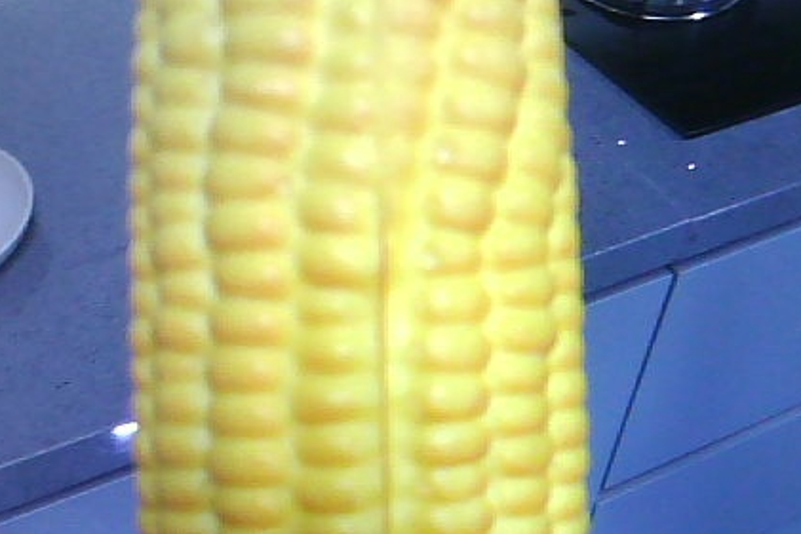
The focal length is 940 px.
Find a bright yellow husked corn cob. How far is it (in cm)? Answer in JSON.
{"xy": [356, 335], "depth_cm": 8.4}
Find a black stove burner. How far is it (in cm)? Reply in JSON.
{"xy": [758, 59], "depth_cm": 84.1}
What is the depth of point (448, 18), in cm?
8.4
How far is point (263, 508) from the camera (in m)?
0.09
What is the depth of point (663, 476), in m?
1.05
